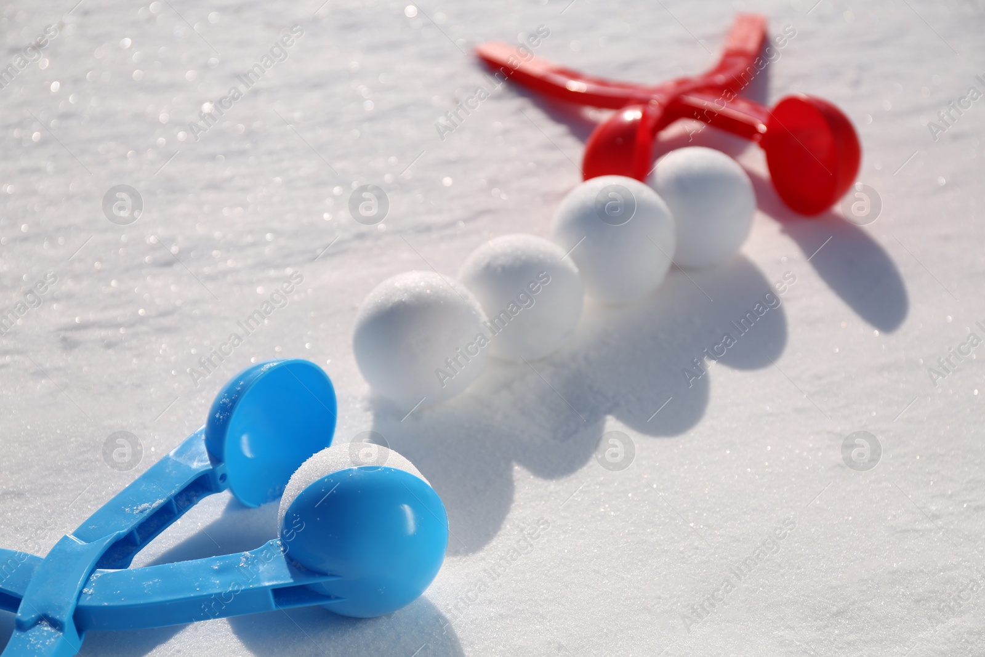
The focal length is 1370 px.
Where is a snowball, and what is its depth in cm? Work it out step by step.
Pixel: (336, 464)
Edge pixels: (285, 489), (403, 456)
Span in pixels = sqrt((403 - 285)^2 + (489 - 456)^2) = 123 px
Actual span: about 5.4 cm
Distance from the camera = focal length * actual span / span in pixels = 1370 * 5.4 / 123 = 60.1 cm
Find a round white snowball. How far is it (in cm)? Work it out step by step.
Pixel: (418, 339)
Edge pixels: (409, 409), (428, 272)
Span in pixels = sqrt((428 - 409)^2 + (409 - 272)^2) = 138 px
Actual span: about 7.0 cm
Distance from the camera = focal length * actual span / span in pixels = 1370 * 7.0 / 138 = 69.5 cm
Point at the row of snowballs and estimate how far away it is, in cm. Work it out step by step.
Pixel: (551, 277)
Edge pixels: (359, 369), (747, 179)
Span in pixels = sqrt((747 - 359)^2 + (369 - 179)^2) = 432 px
Actual span: about 23.0 cm
Distance from the camera = focal length * actual span / span in pixels = 1370 * 23.0 / 432 = 72.9 cm
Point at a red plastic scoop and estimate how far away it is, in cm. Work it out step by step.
Pixel: (709, 100)
Edge pixels: (479, 55), (860, 149)
Span in pixels = sqrt((860 - 479)^2 + (149 - 55)^2) = 392 px
Actual span: about 24.5 cm
Distance from the camera = focal length * actual span / span in pixels = 1370 * 24.5 / 392 = 85.6 cm
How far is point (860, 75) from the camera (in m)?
0.988
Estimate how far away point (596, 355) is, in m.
0.754
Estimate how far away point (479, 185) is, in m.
0.886
